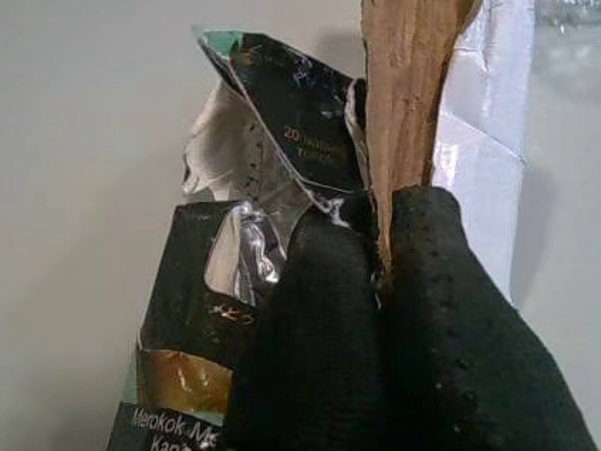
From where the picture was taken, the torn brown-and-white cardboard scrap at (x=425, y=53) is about 12.0 centimetres away.
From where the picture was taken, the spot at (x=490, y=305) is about 6.7 centimetres away.
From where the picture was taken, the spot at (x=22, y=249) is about 16.7 centimetres away.
